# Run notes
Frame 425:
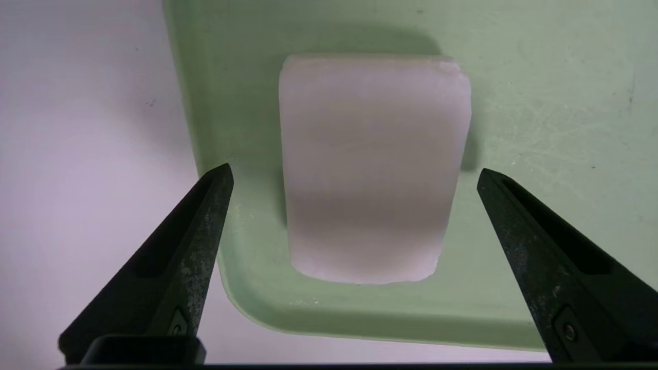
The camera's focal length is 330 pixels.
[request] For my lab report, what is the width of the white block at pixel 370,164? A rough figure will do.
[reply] 59 mm
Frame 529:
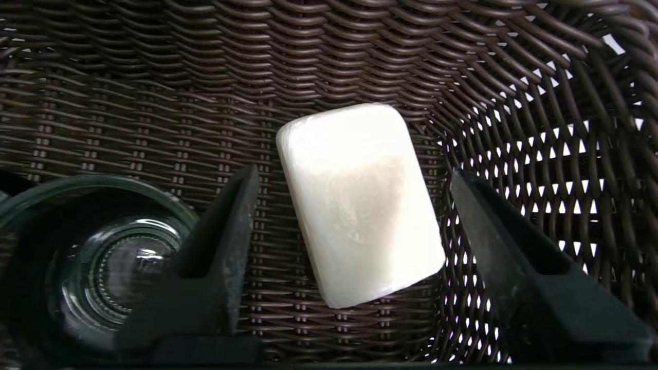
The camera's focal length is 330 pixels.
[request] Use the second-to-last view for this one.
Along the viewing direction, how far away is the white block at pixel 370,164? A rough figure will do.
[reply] 109 mm
